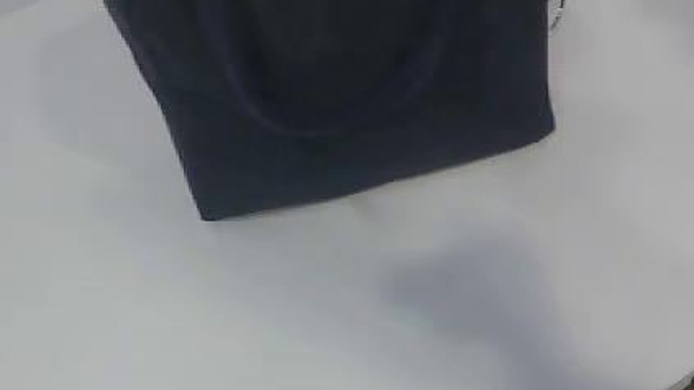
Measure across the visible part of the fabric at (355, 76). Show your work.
Real size ≈ 21.8 cm
Opposite edges: (145, 76), (545, 76)
Size in the image = 545 - 145 = 400 px
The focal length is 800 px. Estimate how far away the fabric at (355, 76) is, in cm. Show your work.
Distance from the camera = focal length * real size / size in the image = 800 * 21.8 / 400 = 43.6 cm
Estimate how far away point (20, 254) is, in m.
0.487
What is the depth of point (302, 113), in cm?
41.4
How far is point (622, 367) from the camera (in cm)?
40.8
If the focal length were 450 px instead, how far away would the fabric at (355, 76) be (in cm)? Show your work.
Distance from the camera = focal length * real size / size in the image = 450 * 21.8 / 400 = 24.5 cm
